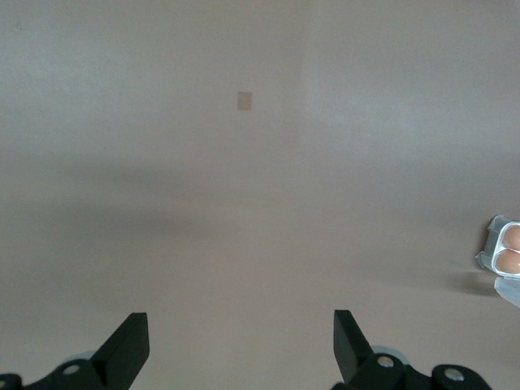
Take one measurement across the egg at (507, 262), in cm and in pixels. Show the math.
Actual size: about 3.9 cm
Edges: (507, 249), (507, 272)
Size in the image = 272 - 249 = 23 px
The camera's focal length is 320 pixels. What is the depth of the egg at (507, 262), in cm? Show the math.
Depth = focal length * actual size / size in the image = 320 * 3.9 / 23 = 54.3 cm
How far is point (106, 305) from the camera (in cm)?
58.9
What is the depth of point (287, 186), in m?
0.555
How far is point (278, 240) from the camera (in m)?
0.574
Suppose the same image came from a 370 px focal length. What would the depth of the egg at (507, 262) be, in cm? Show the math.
Depth = focal length * actual size / size in the image = 370 * 3.9 / 23 = 62.7 cm
